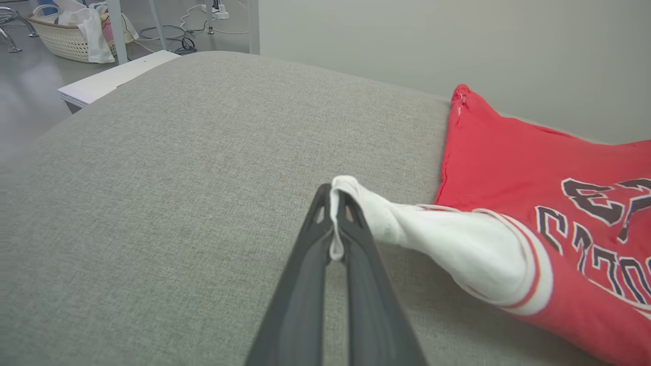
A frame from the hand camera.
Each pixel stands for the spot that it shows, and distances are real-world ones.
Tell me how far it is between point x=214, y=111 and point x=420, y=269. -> Approximately 24.9 cm.
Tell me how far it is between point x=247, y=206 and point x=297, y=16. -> Approximately 55.5 cm.
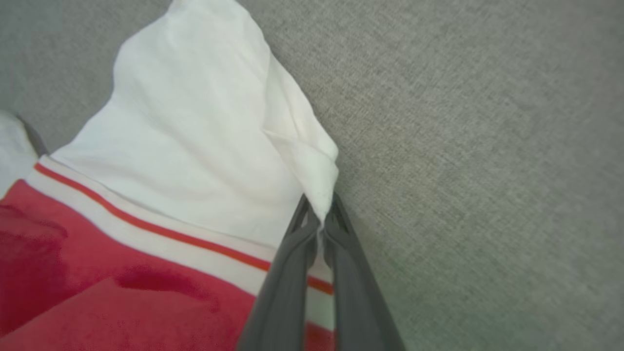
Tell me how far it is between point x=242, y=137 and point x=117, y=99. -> Approximately 6.9 cm.
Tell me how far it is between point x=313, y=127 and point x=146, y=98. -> Approximately 8.0 cm.
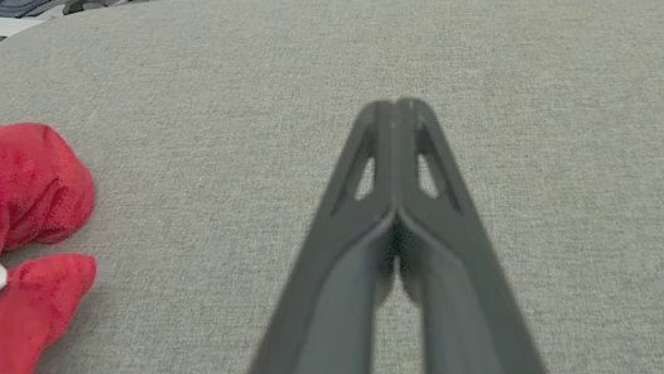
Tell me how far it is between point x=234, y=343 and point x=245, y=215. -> Approximately 6.2 cm.
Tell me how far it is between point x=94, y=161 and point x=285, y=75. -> Approximately 11.5 cm.
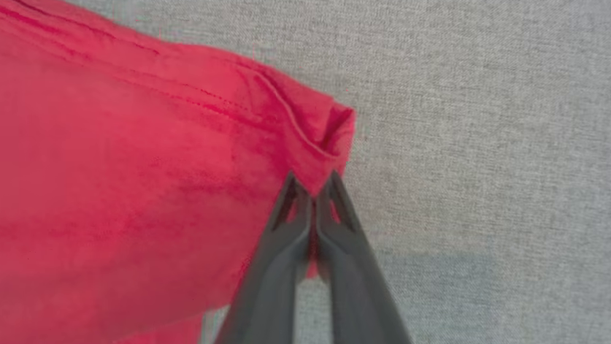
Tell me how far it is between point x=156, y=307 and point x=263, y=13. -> Approximately 12.9 cm.
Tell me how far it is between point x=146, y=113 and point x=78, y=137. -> Approximately 2.9 cm.
